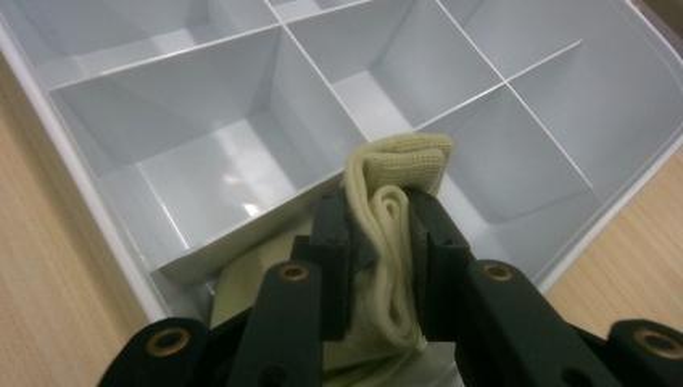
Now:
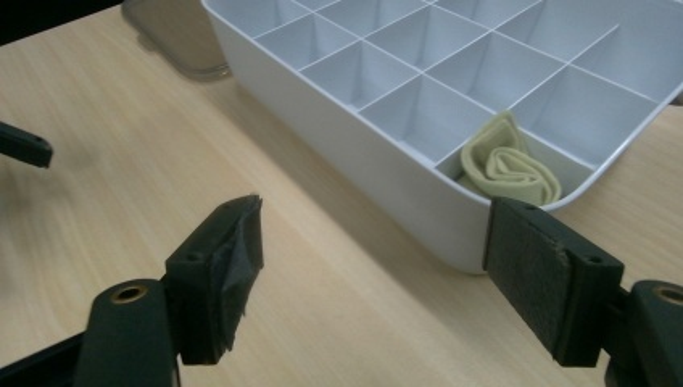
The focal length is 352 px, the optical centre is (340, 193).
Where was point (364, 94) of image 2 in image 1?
[212, 23]
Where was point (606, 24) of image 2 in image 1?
[567, 35]
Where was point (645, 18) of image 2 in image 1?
[613, 46]
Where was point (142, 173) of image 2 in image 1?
out of view
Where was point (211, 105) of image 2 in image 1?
out of view
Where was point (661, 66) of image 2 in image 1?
[602, 117]
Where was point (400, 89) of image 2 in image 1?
[234, 44]
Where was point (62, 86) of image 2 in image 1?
out of view
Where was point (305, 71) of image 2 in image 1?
out of view
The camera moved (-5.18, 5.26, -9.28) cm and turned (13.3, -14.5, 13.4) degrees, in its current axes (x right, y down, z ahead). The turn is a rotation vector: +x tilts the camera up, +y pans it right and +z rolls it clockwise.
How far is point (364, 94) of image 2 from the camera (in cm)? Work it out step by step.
In image 1: (212, 23)
Lens distortion: small
Without the rotation = (212, 23) rotated by (-13.3, 14.5, -13.4) degrees = (289, 141)
Shift in x = 289 − 364 = -75 px
Pixels from centre = 289 − 340 = -51 px
Depth = (focal length × move right − pixels from centre × move ahead) ÷ shift = (352 × (-5.18) − (-51) × (-9.28)) ÷ (-75) = (-1823.36 − 473.28) ÷ (-75) = -2296.64 ÷ (-75) = 30.6 cm
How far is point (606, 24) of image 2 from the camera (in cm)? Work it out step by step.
In image 1: (567, 35)
Lens distortion: small
Without the rotation = (567, 35) rotated by (-13.3, 14.5, -13.4) degrees = (644, 42)
Shift in x = 644 − 606 = 38 px
Pixels from centre = 644 − 340 = 304 px
Depth = (focal length × move right − pixels from centre × move ahead) ÷ shift = (352 × (-5.18) − 304 × (-9.28)) ÷ 38 = (-1823.36 − (-2821.12)) ÷ 38 = 997.76 ÷ 38 = 26.3 cm
